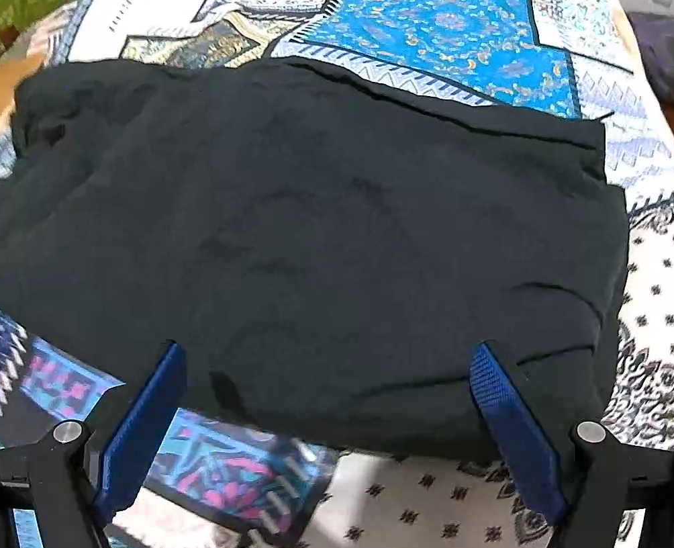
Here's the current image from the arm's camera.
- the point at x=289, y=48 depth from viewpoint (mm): 289
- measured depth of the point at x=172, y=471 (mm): 171
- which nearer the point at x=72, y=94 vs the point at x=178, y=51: point at x=72, y=94
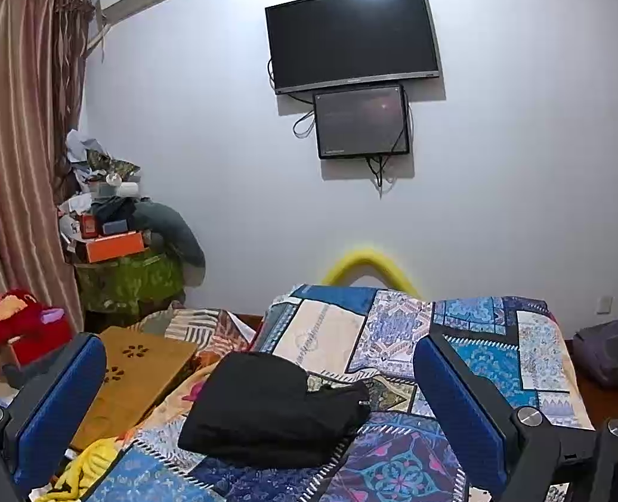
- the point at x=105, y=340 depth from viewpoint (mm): 981
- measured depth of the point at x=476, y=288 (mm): 1571
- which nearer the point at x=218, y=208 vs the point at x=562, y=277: point at x=562, y=277
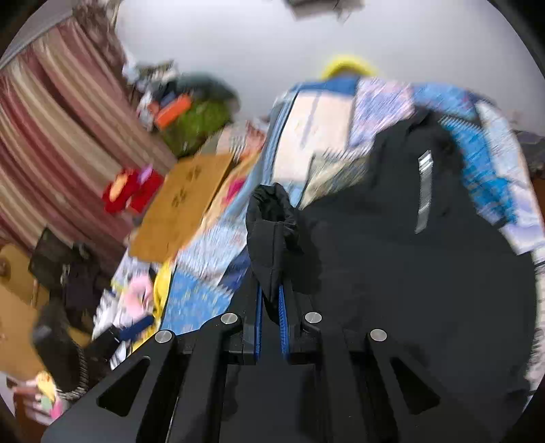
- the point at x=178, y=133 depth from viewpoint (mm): 1399
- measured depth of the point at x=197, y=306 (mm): 374
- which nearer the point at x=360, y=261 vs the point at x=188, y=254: point at x=360, y=261
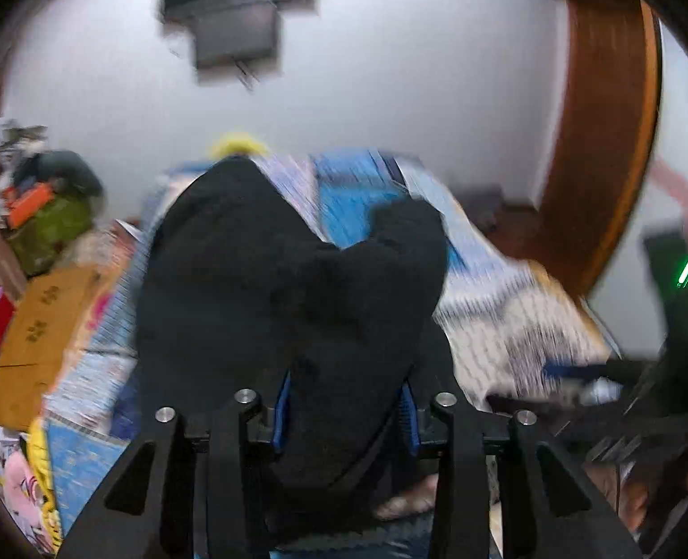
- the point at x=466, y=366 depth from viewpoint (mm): 281
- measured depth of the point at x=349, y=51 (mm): 984
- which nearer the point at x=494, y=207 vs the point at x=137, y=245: point at x=137, y=245
